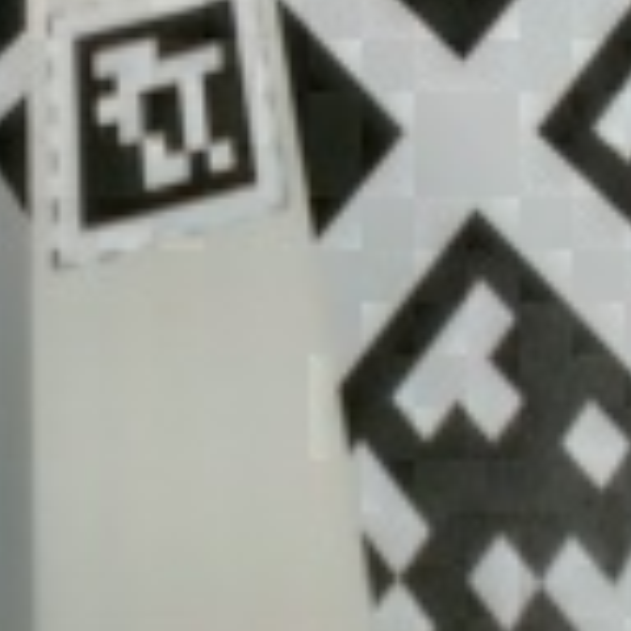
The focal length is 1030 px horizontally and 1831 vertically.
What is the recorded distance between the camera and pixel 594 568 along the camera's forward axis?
130 millimetres

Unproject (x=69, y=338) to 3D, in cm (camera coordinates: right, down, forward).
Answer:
(-2.6, 0.1, 10.6)

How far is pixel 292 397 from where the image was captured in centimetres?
10.2

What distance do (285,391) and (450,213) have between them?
0.059 m

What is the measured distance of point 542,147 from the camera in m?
0.161

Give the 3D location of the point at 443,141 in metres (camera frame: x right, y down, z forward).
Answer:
(0.019, -0.015, 0.162)

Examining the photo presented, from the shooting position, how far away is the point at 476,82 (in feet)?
0.549

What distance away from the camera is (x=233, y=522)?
0.315 ft

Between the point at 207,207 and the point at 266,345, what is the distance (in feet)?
0.046

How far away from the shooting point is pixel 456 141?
16.2 centimetres

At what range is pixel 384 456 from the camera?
138mm

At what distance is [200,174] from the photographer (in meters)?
0.116

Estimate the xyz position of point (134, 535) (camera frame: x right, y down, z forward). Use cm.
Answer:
(-1.7, 1.2, 9.6)

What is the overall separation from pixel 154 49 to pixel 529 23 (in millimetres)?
72

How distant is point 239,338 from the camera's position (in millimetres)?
106

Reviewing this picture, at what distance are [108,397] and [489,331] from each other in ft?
0.204

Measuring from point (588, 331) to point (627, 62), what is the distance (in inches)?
1.34
